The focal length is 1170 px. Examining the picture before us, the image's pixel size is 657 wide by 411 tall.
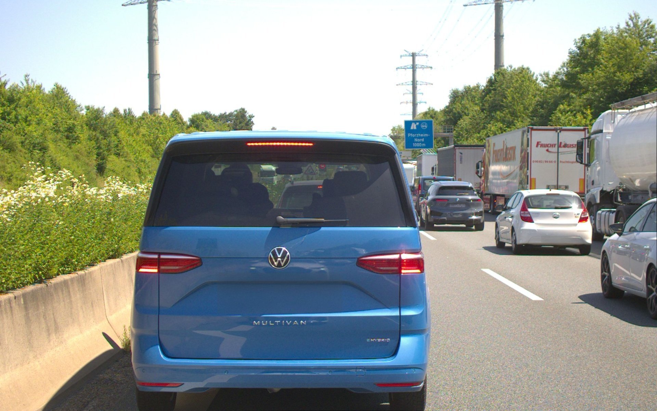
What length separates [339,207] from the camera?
7098 mm

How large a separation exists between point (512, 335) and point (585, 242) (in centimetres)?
1410

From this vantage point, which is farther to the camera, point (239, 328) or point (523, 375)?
point (523, 375)

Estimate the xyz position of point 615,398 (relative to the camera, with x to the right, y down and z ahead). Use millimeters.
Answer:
(2139, 1446, 8682)

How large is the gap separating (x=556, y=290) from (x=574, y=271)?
12.6 ft

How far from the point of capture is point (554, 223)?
26.0 meters

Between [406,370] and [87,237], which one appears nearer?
[406,370]

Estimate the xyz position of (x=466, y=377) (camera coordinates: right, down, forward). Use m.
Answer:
(1.14, 1.43, 9.54)

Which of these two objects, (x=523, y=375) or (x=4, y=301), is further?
(x=523, y=375)

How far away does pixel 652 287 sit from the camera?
14.0 meters

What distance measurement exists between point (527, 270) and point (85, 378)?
1391cm

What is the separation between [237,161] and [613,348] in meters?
5.60

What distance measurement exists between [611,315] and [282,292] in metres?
8.43

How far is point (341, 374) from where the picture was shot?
6857 millimetres

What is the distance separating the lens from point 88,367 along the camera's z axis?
29.8ft

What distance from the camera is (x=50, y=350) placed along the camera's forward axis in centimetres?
832

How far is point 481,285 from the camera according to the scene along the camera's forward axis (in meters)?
18.5

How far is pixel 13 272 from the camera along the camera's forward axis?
25.0ft

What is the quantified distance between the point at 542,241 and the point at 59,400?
1919 centimetres

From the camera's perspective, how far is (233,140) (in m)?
7.76

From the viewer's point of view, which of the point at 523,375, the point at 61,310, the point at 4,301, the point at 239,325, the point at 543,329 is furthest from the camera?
the point at 543,329

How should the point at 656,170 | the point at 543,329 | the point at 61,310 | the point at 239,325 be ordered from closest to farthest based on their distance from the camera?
the point at 239,325
the point at 61,310
the point at 543,329
the point at 656,170

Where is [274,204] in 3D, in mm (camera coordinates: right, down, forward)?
(-312, 19, 6996)
